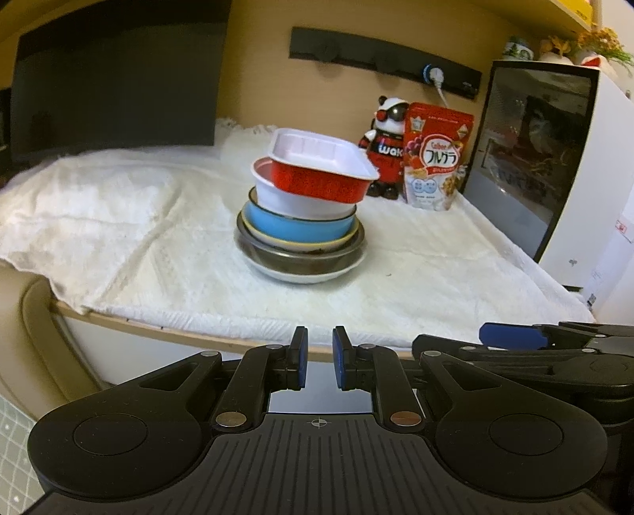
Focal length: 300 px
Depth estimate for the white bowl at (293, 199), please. 0.315 m.
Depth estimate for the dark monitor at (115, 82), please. 0.482 m.
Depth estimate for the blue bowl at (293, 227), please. 0.335 m.
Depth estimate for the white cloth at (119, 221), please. 0.436 m.
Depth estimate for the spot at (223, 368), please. 0.092 m.
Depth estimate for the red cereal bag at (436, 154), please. 0.620 m.
